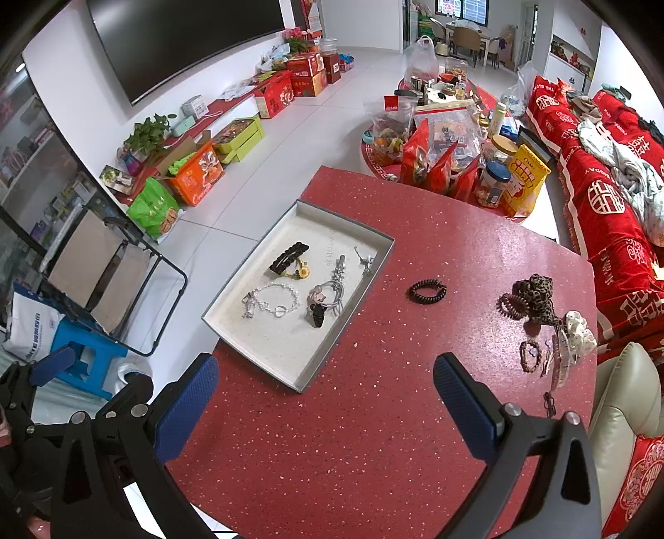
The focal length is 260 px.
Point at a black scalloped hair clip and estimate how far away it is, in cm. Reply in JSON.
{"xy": [289, 256], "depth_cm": 44.4}
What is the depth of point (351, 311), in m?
0.40
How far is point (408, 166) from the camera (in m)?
0.69
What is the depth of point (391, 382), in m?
0.35
